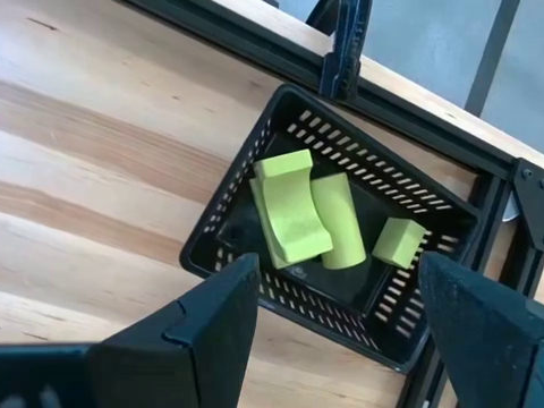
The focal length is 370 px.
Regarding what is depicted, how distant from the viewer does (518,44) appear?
1.216 metres

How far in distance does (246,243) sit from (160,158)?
7.8 centimetres

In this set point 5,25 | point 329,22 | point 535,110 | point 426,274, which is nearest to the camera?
point 426,274

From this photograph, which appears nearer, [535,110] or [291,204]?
[291,204]

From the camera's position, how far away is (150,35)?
0.238 metres

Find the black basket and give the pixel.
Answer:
[279,125]

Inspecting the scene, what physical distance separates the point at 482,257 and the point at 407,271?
0.062 meters

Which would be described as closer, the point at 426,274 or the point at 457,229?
the point at 426,274

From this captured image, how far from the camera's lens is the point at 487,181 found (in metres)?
0.269

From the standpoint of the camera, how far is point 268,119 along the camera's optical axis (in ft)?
0.645

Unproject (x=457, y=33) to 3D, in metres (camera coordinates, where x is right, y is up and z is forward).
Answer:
(0.617, 0.568, 1.166)

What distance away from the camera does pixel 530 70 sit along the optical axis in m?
1.229

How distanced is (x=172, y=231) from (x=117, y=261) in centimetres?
3.8

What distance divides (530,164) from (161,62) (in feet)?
0.909

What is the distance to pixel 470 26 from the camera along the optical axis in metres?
1.177

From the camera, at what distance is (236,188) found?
0.238m

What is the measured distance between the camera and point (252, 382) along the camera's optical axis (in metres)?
0.260

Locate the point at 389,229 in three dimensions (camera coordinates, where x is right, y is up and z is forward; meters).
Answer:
(0.085, -0.019, 0.260)
